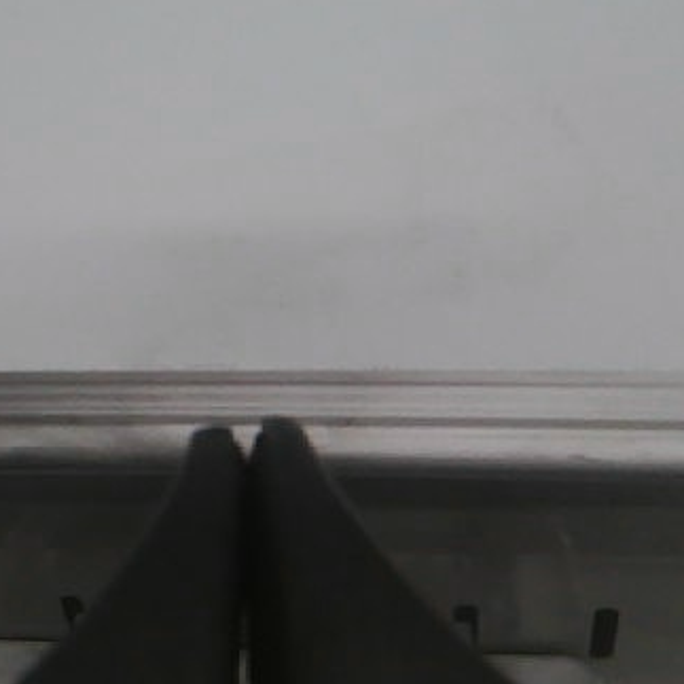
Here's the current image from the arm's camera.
Question: Guess how far the metal strip @ (246, 403) is from the lens.
(A) 11.0 centimetres
(B) 39.6 centimetres
(C) 20.9 centimetres
(D) 75.2 centimetres
Answer: (C)

Question: How far must I translate sideways so my jaws align with the metal strip @ (246, 403)?
Answer: 0.1 centimetres left

